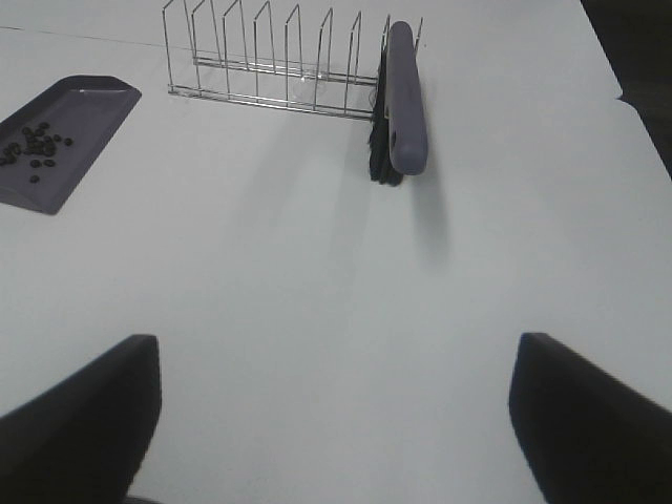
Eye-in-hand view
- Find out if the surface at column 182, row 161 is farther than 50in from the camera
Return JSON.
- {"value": false}
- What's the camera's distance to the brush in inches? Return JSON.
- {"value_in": 18.2}
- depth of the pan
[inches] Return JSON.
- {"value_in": 23.7}
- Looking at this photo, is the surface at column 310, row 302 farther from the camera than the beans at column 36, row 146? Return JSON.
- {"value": false}
